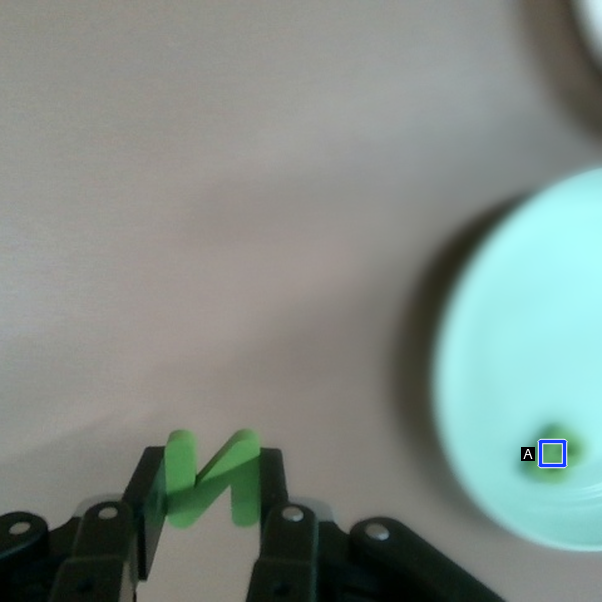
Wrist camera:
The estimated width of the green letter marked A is 32 mm.
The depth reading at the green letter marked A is 259 mm.
